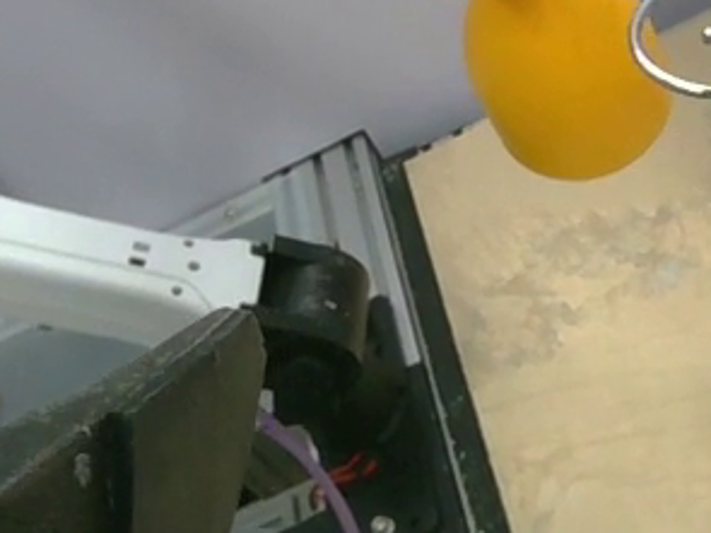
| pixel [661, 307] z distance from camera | 65 centimetres. |
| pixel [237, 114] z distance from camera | 88 centimetres. |
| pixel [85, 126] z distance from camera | 87 centimetres. |
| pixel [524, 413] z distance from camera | 66 centimetres. |
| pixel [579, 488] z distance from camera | 60 centimetres. |
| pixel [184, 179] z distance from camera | 92 centimetres. |
